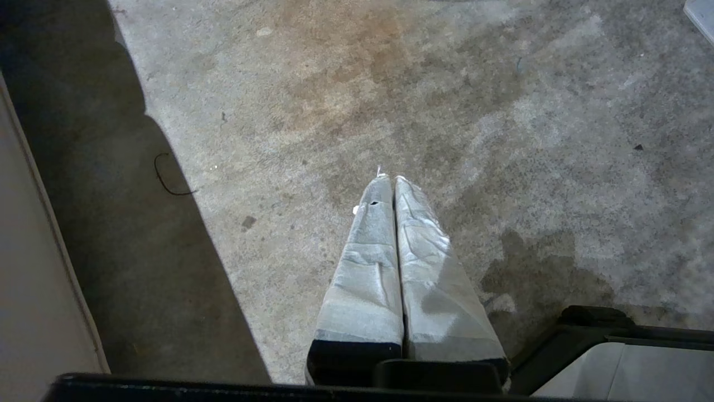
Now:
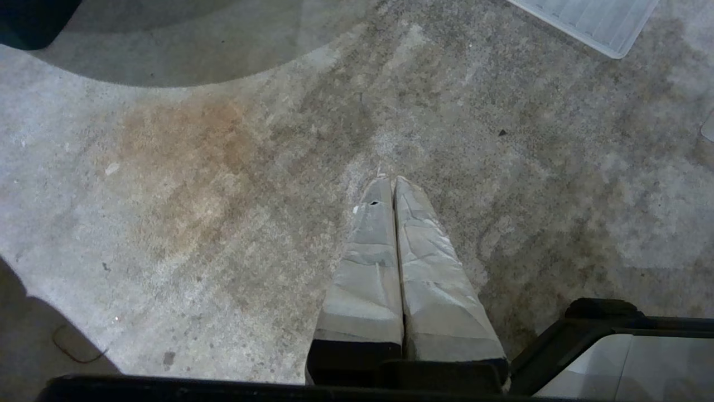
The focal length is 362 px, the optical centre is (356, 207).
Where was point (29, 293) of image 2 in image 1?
[147, 112]
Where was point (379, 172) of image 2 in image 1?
[510, 135]
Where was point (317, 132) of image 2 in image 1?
[466, 75]
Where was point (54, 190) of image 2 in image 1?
[204, 30]
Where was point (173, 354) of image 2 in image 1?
[254, 220]
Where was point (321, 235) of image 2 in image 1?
[433, 170]
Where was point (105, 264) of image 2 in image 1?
[224, 115]
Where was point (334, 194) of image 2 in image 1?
[459, 138]
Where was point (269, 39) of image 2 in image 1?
out of view
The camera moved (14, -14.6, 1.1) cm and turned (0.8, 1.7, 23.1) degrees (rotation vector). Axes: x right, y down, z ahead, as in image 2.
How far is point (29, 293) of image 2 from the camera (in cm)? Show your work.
In image 1: (147, 112)
Lens distortion: small
Corrected for the turn = (147, 112) rotated by (-0.8, -1.7, -23.1) degrees = (113, 209)
Parallax in x = 113 - 29 = 84 px
Pixels from centre = 113 - 356 = -243 px
Depth = (focal length * move right - pixels from centre * move ahead) / parallax = (362 * 14 - (-243) * 1.1) / 84 = (5068 - (-267.3)) / 84 = 5335.3 / 84 = 63.5 cm
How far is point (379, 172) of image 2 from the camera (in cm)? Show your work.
In image 1: (510, 135)
Lens distortion: small
Corrected for the turn = (510, 135) rotated by (-0.8, -1.7, -23.1) degrees = (458, 89)
Parallax in y = 89 - 172 = -83 px
Pixels from centre = 89 - 207 = -118 px
Depth = (focal length * move down - pixels from centre * move ahead) / parallax = (362 * (-14.6) - (-118) * 1.1) / (-83) = (-5285.2 - (-129.8)) / (-83) = -5155.4 / (-83) = 62.1 cm
